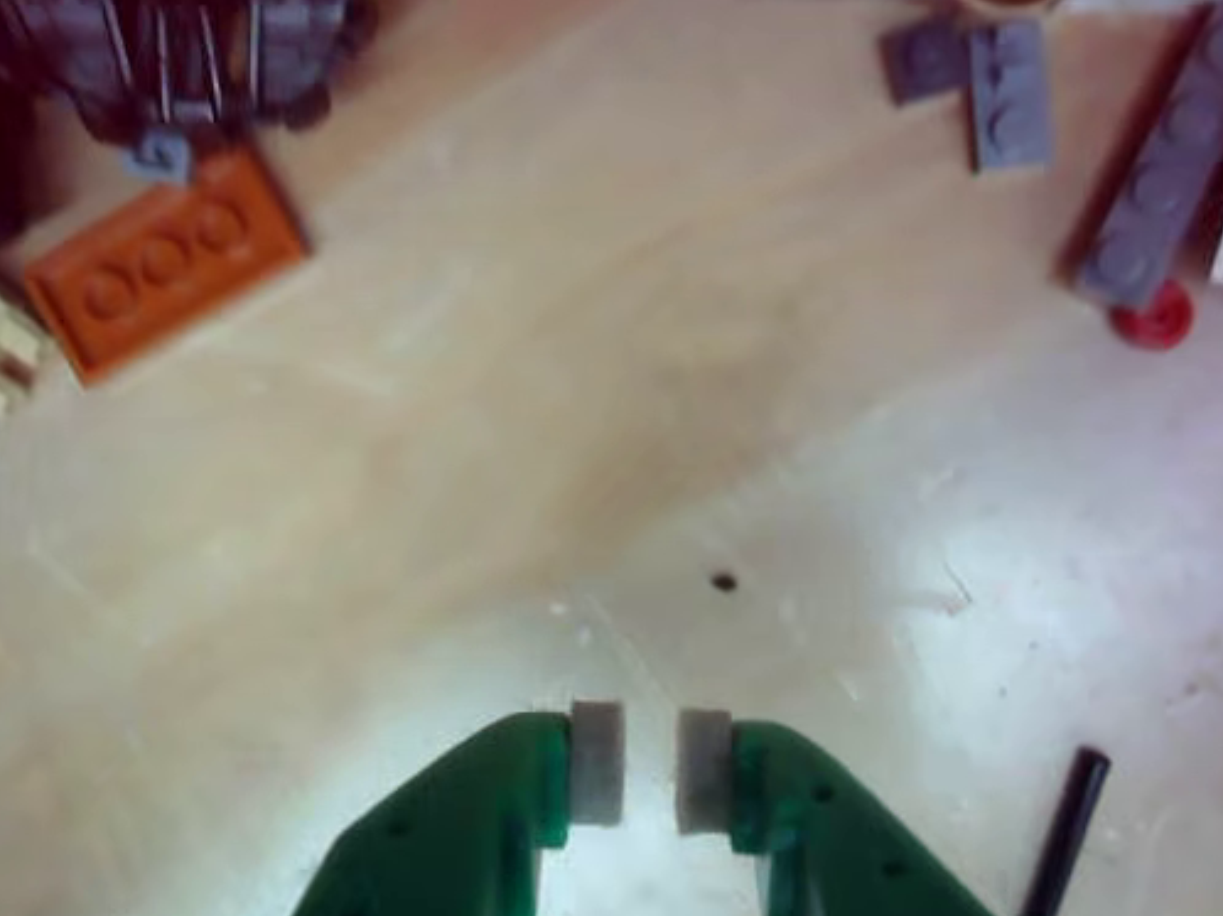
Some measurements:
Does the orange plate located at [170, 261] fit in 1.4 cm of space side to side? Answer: No
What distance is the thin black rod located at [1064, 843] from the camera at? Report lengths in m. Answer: 0.18 m
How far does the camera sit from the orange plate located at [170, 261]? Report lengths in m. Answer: 0.19 m
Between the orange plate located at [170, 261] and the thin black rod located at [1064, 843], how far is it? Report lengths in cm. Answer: 23 cm
